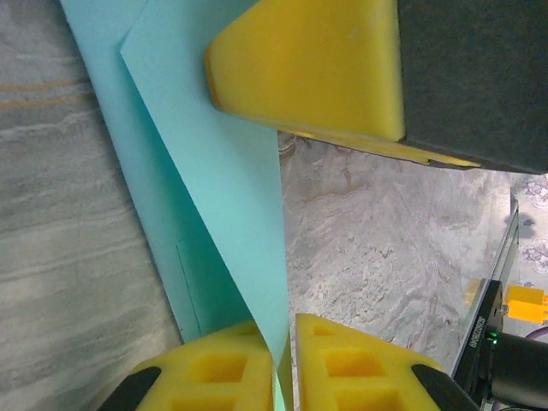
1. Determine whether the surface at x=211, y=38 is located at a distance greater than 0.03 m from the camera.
yes
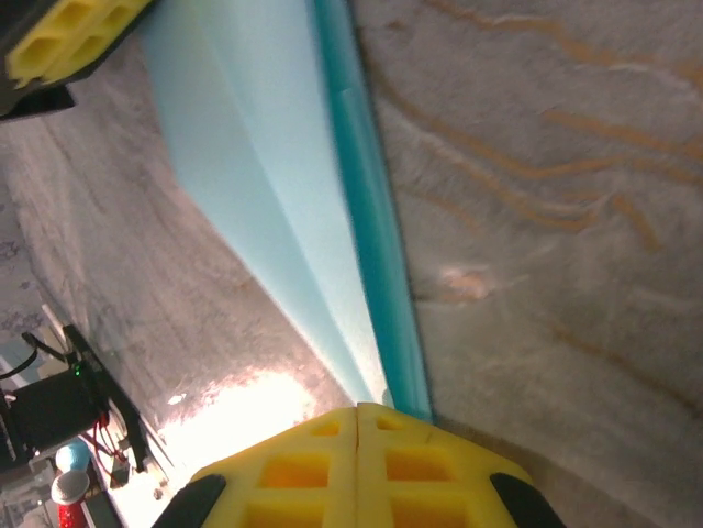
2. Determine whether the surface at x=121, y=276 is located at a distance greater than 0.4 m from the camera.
no
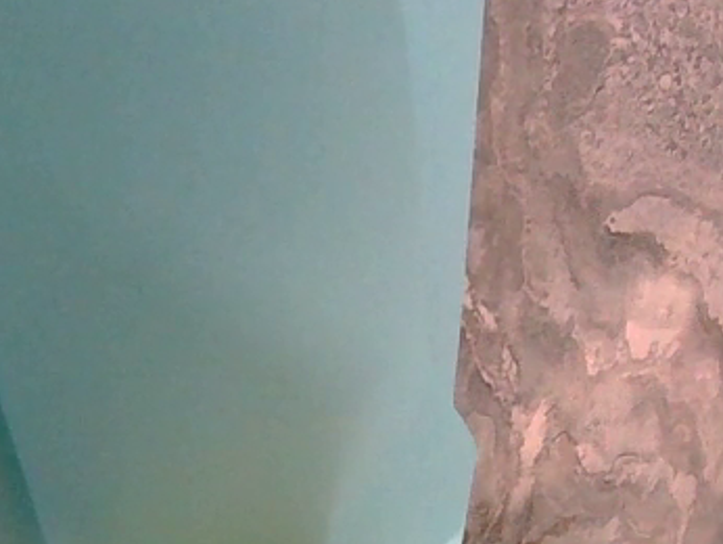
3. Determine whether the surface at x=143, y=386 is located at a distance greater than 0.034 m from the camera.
yes
